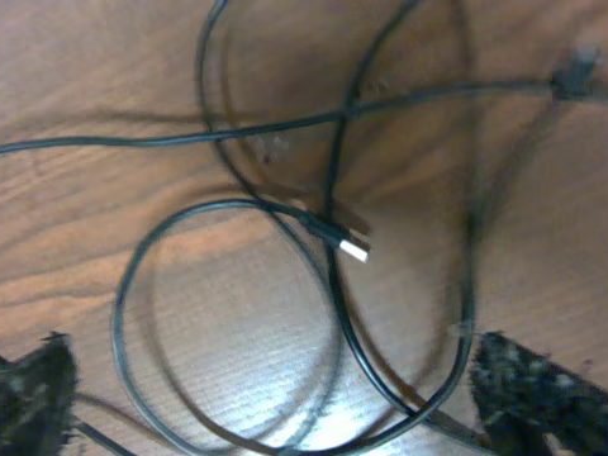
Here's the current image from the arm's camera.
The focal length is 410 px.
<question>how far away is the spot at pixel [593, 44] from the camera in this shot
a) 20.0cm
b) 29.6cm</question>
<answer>a) 20.0cm</answer>
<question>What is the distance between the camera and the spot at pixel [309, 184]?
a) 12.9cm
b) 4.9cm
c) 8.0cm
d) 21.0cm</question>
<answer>d) 21.0cm</answer>
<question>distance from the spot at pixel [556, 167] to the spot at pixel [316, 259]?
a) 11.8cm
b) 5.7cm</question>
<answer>a) 11.8cm</answer>
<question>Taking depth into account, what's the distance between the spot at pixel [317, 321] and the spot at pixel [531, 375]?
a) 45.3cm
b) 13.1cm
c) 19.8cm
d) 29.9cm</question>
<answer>b) 13.1cm</answer>
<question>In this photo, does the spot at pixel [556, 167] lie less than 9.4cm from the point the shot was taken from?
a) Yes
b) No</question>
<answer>b) No</answer>
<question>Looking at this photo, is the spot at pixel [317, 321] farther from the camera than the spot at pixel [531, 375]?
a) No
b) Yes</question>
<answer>b) Yes</answer>
